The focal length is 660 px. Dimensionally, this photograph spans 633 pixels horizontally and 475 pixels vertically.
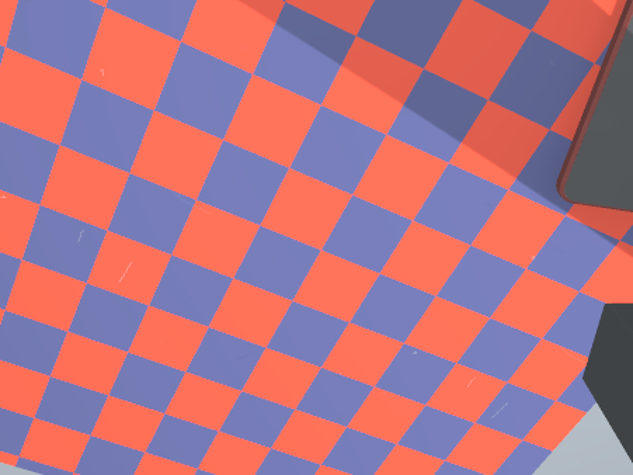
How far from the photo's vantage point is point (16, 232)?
1.200 feet

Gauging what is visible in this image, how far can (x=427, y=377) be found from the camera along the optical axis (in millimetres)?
435

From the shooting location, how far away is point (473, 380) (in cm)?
43.8

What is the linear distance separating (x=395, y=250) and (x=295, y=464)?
0.18m

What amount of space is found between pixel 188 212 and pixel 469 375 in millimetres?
211

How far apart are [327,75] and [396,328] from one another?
166mm

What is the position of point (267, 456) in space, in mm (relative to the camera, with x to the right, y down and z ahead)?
(-34, 152, 461)

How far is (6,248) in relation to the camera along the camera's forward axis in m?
0.37

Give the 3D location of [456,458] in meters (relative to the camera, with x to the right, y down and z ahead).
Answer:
(0.098, 0.155, 0.472)

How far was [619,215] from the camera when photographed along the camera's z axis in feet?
1.26

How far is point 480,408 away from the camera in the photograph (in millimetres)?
450

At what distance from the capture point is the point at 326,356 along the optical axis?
422 mm

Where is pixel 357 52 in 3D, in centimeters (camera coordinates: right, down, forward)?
(2.0, -9.3, 33.0)

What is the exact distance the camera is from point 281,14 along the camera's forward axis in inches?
12.52

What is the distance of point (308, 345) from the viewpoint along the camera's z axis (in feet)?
1.37
